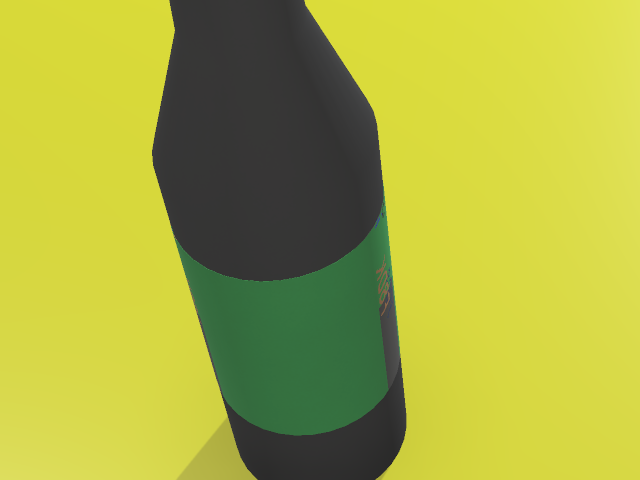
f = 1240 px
**Need to know the nearer one: the spot at (116, 462) or the spot at (175, 49). Answer in a sentence.**
Of the spot at (116, 462) and the spot at (175, 49), the camera is closer to the spot at (175, 49).

**From the camera's point of view, is the spot at (313, 121) more than 740 millimetres away?**
No.

**which one is more distant the spot at (230, 236) or the spot at (135, 351)
Answer in a sentence.**
Seen from the camera, of the spot at (230, 236) and the spot at (135, 351) the further one is the spot at (135, 351).

